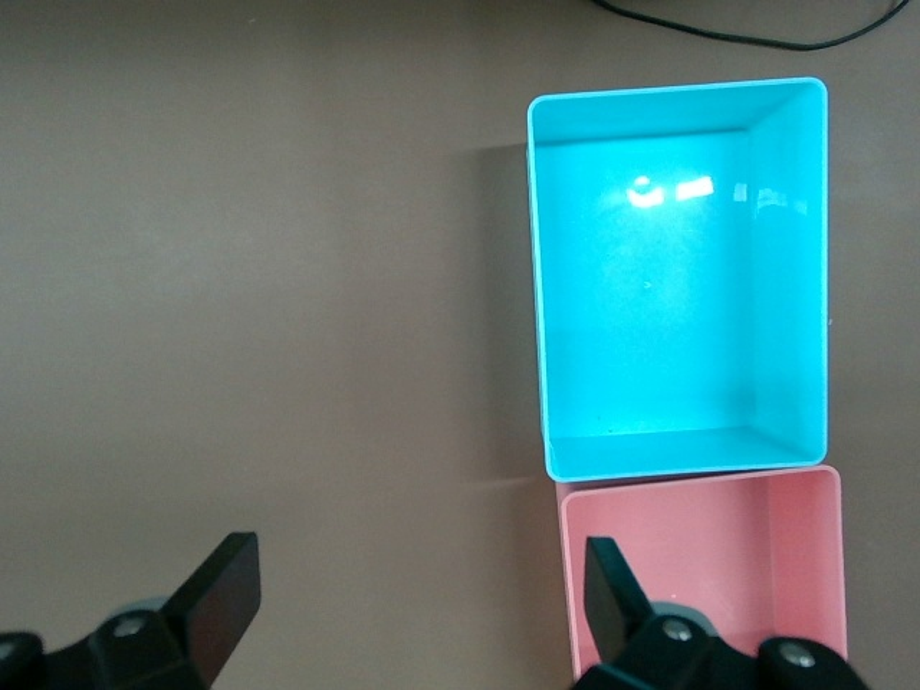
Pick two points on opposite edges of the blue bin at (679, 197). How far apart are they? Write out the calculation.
Real size ≈ 32.0 cm
Opposite edges: (675, 88), (695, 472)
Apparent size = √((695 - 675)² + (472 - 88)²) = 385 px
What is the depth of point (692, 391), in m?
0.563
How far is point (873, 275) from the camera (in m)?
0.549
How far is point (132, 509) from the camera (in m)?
0.582
